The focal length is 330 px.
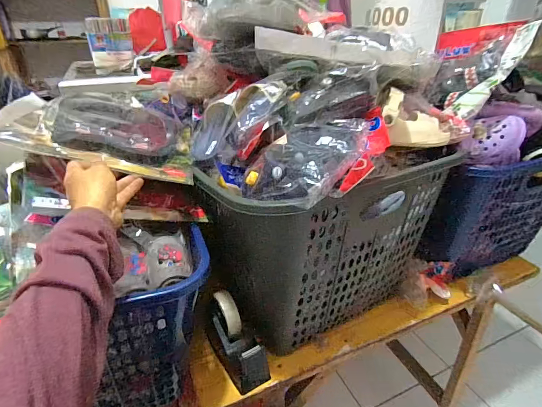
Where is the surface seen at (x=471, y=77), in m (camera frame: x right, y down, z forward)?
(0.356, -0.222, 0.590)

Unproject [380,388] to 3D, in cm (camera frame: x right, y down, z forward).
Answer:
(36.9, 62.6, 112.6)

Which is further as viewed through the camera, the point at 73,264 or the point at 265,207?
the point at 265,207

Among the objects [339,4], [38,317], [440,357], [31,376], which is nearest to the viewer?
[31,376]

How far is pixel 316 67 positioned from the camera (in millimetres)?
529

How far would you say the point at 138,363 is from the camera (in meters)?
0.451

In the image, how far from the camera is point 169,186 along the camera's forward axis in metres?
0.523

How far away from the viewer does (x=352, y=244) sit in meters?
0.507

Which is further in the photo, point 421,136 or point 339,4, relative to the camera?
point 339,4

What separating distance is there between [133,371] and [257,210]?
0.278 meters

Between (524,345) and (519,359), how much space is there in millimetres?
75

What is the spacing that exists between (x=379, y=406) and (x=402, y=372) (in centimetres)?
13.9

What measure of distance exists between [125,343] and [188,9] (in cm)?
53.0

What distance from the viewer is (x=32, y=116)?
49.9 cm

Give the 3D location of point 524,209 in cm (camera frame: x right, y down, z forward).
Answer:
(52.7, 1.2, 69.4)

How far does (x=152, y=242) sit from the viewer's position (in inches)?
18.76

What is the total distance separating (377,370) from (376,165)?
2.862 ft

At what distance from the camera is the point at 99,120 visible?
0.528m

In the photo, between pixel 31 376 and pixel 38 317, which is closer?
pixel 31 376

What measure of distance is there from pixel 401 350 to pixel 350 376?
0.204m

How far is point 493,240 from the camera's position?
72.0 centimetres

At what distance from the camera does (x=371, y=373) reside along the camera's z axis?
1149 mm

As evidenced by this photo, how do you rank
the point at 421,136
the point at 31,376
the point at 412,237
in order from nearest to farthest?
the point at 31,376, the point at 421,136, the point at 412,237
